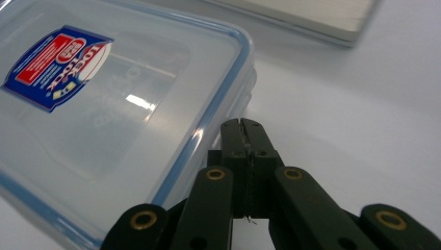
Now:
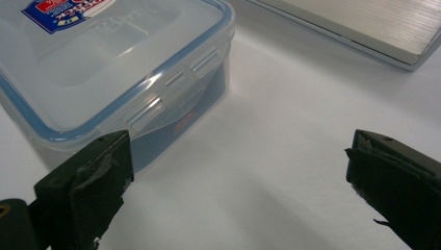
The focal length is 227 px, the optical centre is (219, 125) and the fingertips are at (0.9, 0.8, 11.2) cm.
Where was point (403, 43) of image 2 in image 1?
[340, 21]
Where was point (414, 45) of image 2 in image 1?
[350, 21]
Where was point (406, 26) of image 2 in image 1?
[341, 3]
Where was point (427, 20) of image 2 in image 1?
out of view
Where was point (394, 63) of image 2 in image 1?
[335, 41]
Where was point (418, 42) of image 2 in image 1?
[354, 17]
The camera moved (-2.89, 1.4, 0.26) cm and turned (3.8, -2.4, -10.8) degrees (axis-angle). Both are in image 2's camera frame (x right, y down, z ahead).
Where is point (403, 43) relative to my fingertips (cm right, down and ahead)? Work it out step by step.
In image 1: (340, 21)
Lens distortion: small
With the camera's turn undone = (340, 21) rotated by (-3.8, 2.4, 10.8) degrees = (365, 61)
Disparity in x = 365 − 403 = -38 px
Pixels from centre = 365 − 219 = 146 px
Depth = (focal length × move right − pixels from centre × move ahead) ÷ disparity = (227 × (-2.89) − 146 × 0.26) ÷ (-38) = (-656.03 − 37.96) ÷ (-38) = -693.99 ÷ (-38) = 18.3 cm
Right of the camera ≈ 15.0 cm
Down from the camera ≈ -6.7 cm
Offset = (right, down, depth) − fingertips = (15.0, -6.7, 18.3) − (0.9, 0.8, 11.2) = (14.1, -7.5, 7.1) cm
Would closing now pinch that exact spot? no
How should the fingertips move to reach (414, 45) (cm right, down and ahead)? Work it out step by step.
In image 1: (350, 21)
Lens distortion: small
With the camera's turn undone = (350, 21) rotated by (-3.8, 2.4, 10.8) degrees = (376, 63)
Disparity in x = 376 − 414 = -38 px
Pixels from centre = 376 − 219 = 157 px
Depth = (focal length × move right − pixels from centre × move ahead) ÷ disparity = (227 × (-2.89) − 157 × 0.26) ÷ (-38) = (-656.03 − 40.82) ÷ (-38) = -696.85 ÷ (-38) = 18.3 cm
Right of the camera ≈ 15.9 cm
Down from the camera ≈ -6.6 cm
Offset = (right, down, depth) − fingertips = (15.9, -6.6, 18.3) − (0.9, 0.8, 11.2) = (15.0, -7.4, 7.1) cm
Would closing now pinch that exact spot? no
